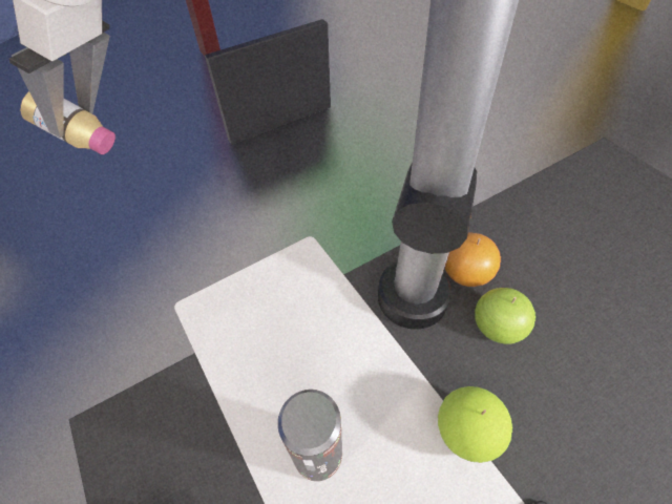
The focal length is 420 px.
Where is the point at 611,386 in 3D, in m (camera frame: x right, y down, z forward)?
(0.323, 0.158, 0.489)

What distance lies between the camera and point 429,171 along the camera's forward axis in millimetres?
354

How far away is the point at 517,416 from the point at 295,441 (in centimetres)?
27.6

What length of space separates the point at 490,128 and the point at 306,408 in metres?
1.816

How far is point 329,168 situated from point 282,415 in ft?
4.820

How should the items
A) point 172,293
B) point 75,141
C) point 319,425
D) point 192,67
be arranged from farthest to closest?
point 192,67 → point 172,293 → point 75,141 → point 319,425

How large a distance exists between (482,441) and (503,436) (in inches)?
0.89

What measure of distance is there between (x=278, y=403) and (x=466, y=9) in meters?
0.423

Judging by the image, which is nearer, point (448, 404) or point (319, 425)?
point (319, 425)

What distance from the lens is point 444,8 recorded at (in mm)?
258

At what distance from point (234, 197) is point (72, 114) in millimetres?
1169

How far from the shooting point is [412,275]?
1.565 ft

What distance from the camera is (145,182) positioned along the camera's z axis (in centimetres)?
170.9

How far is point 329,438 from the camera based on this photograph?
33.5 centimetres

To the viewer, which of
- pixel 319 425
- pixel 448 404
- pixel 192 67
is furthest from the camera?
pixel 192 67

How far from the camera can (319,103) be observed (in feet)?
6.349

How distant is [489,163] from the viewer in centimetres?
173.3

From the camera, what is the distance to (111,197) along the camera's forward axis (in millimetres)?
1658

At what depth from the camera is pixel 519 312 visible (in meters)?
0.481

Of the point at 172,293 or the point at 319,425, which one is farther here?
the point at 172,293

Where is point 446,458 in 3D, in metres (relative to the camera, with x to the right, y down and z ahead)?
(0.118, 0.221, 0.446)

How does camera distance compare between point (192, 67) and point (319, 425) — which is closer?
point (319, 425)

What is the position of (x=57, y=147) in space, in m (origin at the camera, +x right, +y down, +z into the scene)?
(-1.239, -0.464, 1.856)
